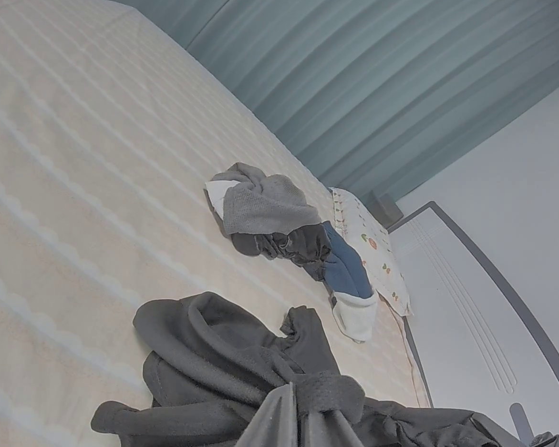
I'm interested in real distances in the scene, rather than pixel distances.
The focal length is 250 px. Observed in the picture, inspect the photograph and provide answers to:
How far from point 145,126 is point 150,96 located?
156mm

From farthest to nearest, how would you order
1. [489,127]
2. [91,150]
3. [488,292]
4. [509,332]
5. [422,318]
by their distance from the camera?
[489,127] > [422,318] > [488,292] > [509,332] > [91,150]

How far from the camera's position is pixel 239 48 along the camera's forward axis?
4.401 feet

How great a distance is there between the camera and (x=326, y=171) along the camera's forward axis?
1.677 metres

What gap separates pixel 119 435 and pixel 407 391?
0.746 metres

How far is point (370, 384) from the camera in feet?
1.489

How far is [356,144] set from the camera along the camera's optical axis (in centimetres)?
155.8

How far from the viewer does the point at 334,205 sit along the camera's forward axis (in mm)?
1203

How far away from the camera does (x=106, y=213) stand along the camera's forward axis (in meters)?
0.277

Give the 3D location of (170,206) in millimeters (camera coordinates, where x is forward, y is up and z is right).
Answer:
(376, 30, -170)

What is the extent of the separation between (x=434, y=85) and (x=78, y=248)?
1827 mm

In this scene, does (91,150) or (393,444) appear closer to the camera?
(393,444)

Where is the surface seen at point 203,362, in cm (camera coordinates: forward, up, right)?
(18.9, -11.8, -6.8)

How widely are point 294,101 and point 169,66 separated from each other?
2.783ft

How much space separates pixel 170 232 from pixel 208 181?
187mm

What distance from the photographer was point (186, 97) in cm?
70.9

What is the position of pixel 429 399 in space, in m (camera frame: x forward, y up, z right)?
(0.587, -0.559, 0.487)

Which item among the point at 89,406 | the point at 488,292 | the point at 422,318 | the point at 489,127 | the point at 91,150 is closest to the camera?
the point at 89,406

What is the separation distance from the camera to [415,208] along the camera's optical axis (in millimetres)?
1476

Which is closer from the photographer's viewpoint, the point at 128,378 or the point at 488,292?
the point at 128,378

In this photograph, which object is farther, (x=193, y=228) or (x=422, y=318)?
(x=422, y=318)

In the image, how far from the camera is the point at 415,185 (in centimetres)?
165.9

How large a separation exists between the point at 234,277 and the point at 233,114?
778 millimetres
